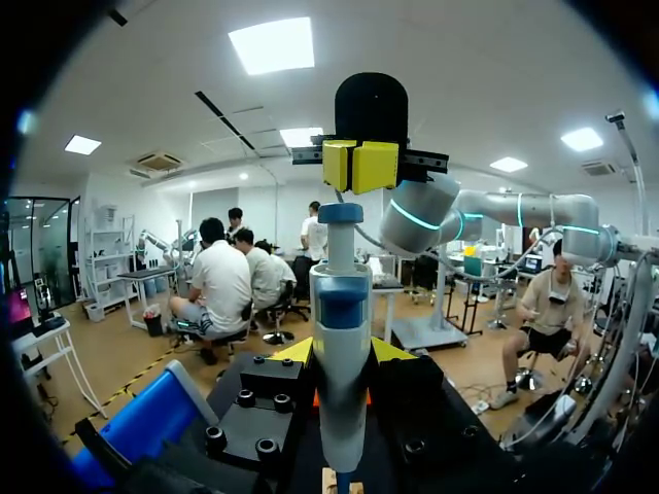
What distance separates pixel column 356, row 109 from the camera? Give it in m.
0.16 m
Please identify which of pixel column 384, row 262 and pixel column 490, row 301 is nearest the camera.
pixel column 490, row 301
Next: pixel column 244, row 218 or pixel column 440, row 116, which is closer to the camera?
pixel column 440, row 116
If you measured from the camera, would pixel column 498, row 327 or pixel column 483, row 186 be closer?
pixel column 498, row 327
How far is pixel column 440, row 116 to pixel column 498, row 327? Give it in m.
2.90 m
